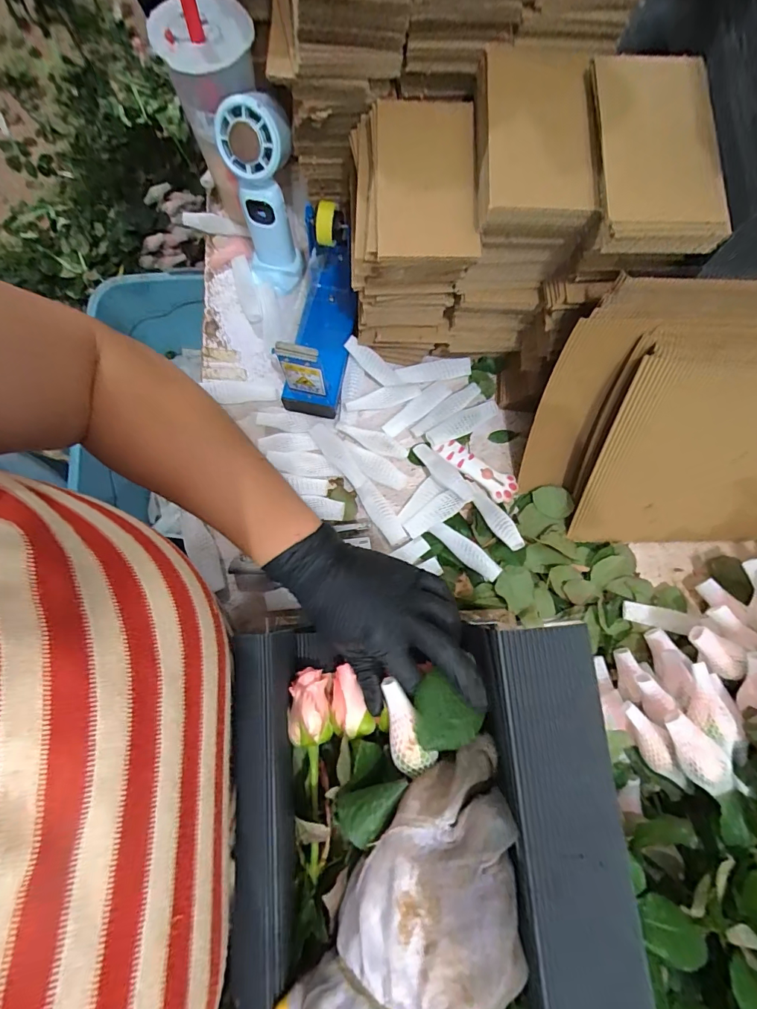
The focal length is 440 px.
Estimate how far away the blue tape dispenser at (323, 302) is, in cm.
47.1
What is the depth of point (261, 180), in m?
0.438
